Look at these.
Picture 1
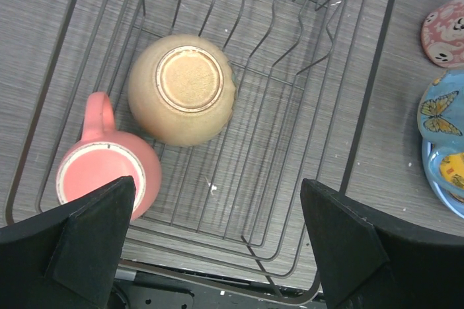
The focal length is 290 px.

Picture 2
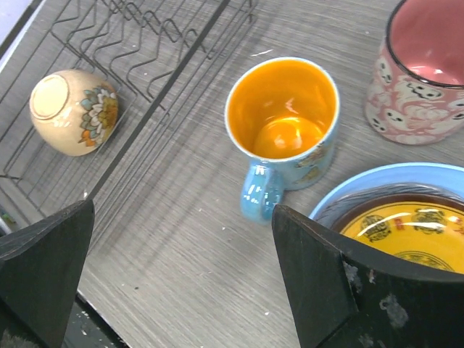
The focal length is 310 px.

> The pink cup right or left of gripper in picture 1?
left
